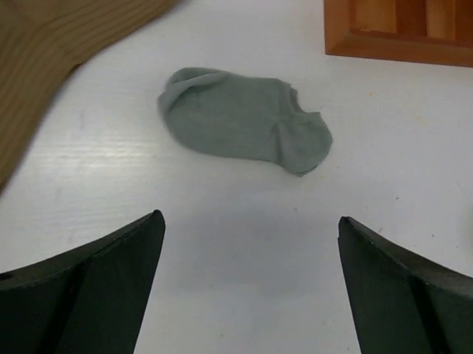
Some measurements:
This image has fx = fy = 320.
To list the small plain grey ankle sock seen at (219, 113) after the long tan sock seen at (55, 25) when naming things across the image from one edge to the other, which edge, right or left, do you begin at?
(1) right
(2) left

(2) left

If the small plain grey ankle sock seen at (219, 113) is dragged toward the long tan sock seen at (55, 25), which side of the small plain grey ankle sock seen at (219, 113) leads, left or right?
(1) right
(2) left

(2) left

